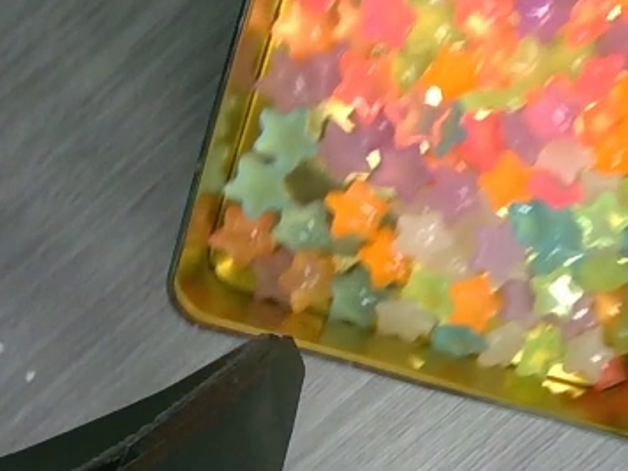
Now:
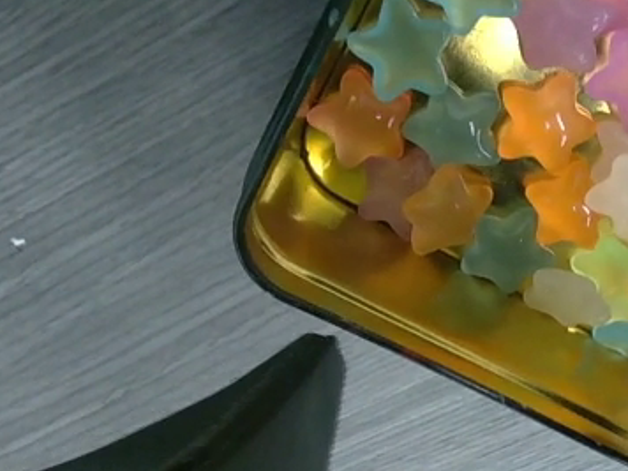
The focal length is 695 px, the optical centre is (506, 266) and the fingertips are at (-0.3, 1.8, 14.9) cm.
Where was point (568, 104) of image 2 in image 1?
[368, 195]
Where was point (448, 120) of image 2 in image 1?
[297, 223]
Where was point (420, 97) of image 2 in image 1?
[277, 215]
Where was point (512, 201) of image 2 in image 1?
[350, 265]
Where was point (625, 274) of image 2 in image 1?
[433, 291]
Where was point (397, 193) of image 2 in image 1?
[271, 271]
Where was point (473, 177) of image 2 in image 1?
[322, 254]
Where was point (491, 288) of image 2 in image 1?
[354, 326]
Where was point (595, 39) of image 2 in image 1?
[365, 155]
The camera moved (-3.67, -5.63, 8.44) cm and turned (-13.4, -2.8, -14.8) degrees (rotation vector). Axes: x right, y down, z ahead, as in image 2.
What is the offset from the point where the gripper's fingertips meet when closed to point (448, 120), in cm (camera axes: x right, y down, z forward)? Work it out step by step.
In image 1: (297, 223)
Lens distortion: small
Without the rotation = (297, 223) rotated by (13.4, 2.8, 14.8) degrees = (363, 7)
Shift in y = 7 - 120 = -113 px
Pixels from centre = 7 - 266 = -259 px
Depth = (focal length × move down - pixels from centre × move ahead) / shift = (695 × (-5.63) - (-259) × 8.44) / (-113) = (-3912.85 - (-2185.96)) / (-113) = -1726.89 / (-113) = 15.3 cm
Right of the camera = (x - centre x) × depth / focal length = (448 - 506) × 15.3 / 695 = -1.3 cm
Down from the camera = (y - centre y) × depth / focal length = (120 - 266) × 15.3 / 695 = -3.2 cm
From the fingertips = (right, down, depth) - fingertips = (-1.3, -3.2, 15.3) - (-0.3, 1.8, 14.9) = (-1.0, -5.0, 0.4) cm
Between the fingers? no
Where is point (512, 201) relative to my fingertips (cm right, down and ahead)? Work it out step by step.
In image 1: (350, 265)
Lens distortion: small
Without the rotation = (350, 265) rotated by (13.4, 2.8, 14.8) degrees = (407, 65)
Shift in y = 65 - 201 = -136 px
Pixels from centre = 65 - 266 = -201 px
Depth = (focal length × move down - pixels from centre × move ahead) / shift = (695 × (-5.63) - (-201) × 8.44) / (-136) = (-3912.85 - (-1696.44)) / (-136) = -2216.41 / (-136) = 16.3 cm
Right of the camera = (x - centre x) × depth / focal length = (512 - 506) × 16.3 / 695 = 0.1 cm
Down from the camera = (y - centre y) × depth / focal length = (201 - 266) × 16.3 / 695 = -1.5 cm
From the fingertips = (right, down, depth) - fingertips = (0.1, -1.5, 16.3) - (-0.3, 1.8, 14.9) = (0.4, -3.3, 1.4) cm
Between the fingers? no
